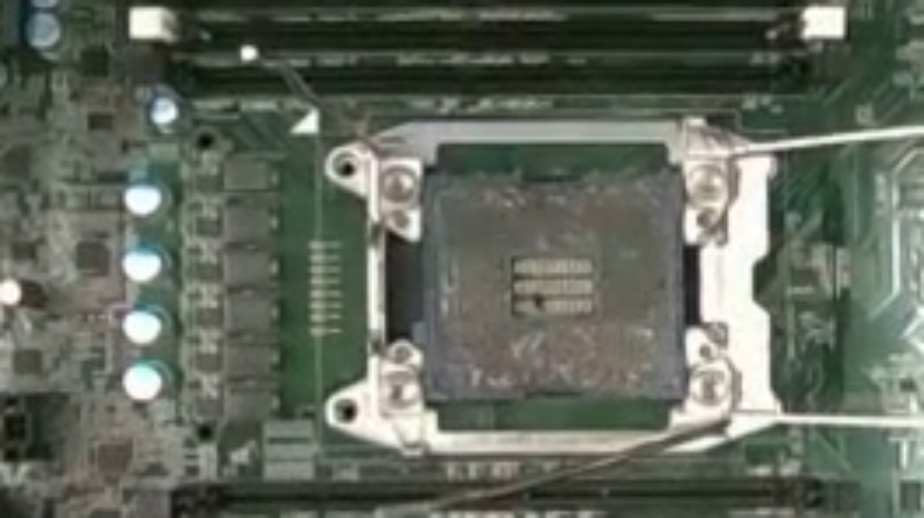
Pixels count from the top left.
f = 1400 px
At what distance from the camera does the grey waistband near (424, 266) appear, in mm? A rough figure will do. No grey waistband visible.
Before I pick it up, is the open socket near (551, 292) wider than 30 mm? Yep.
